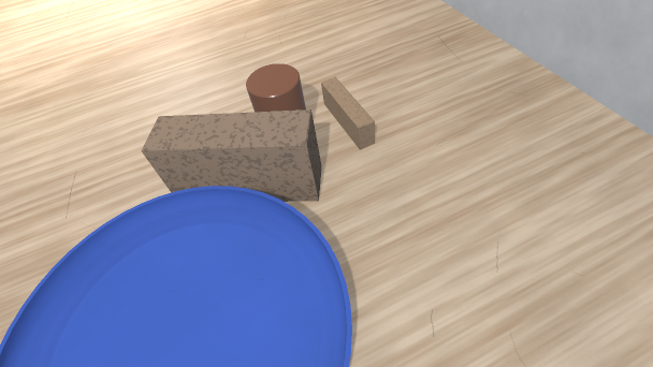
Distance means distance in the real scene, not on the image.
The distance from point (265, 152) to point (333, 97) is 99 mm.
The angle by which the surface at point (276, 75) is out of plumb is 90 deg.
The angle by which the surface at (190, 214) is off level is 28 deg.
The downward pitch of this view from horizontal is 52 deg.
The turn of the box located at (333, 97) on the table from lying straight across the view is 64 deg.
